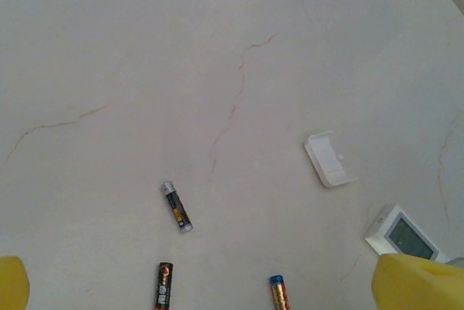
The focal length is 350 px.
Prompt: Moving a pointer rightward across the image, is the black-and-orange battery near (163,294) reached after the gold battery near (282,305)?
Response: no

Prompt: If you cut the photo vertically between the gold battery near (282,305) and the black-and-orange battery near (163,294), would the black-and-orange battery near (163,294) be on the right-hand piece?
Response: no

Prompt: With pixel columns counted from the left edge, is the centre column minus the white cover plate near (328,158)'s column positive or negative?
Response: negative

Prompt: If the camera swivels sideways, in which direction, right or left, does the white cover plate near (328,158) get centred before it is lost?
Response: right

